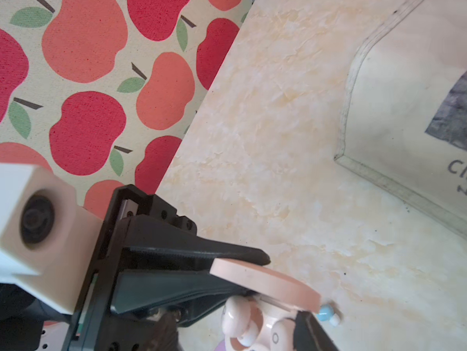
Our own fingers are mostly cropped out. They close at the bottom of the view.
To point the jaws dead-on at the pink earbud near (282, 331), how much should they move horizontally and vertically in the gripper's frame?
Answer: 0.023 meters right, 0.029 meters down
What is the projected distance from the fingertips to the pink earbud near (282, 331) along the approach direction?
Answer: Roughly 0.019 meters
